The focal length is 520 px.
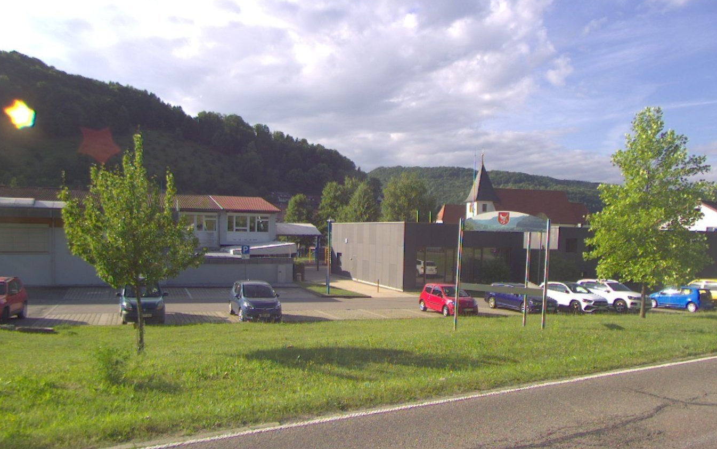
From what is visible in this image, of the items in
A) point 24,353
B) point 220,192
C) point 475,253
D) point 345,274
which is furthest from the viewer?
point 220,192

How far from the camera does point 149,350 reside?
465 inches

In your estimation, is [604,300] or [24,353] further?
[604,300]

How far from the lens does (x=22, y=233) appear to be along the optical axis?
3121cm

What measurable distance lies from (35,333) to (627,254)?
22748mm

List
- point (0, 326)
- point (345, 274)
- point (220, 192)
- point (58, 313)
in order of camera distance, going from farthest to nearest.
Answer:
point (220, 192)
point (345, 274)
point (58, 313)
point (0, 326)

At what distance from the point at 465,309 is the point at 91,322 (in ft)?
54.0

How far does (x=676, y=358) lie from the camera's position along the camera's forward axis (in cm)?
849

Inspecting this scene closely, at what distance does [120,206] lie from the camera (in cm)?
1111

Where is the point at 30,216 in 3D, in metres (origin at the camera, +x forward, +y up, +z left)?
(31.44, 0.51, 20.41)

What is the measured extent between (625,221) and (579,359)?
14.8 metres

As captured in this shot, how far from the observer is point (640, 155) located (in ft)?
68.7

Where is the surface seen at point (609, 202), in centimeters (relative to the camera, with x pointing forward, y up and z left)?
(2195, 79, -1005)

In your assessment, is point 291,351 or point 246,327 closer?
point 291,351

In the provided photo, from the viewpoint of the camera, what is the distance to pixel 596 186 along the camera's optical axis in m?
22.8

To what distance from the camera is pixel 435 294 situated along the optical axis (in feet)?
86.7

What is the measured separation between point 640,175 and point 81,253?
63.2 feet

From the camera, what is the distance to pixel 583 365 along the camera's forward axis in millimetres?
7855

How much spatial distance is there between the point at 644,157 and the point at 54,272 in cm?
3241

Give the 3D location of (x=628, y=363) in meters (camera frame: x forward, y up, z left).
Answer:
(7.99, -2.00, -4.00)

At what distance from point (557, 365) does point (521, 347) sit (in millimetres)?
3197

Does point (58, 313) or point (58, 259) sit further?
point (58, 259)

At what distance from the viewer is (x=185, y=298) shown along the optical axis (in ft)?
91.6
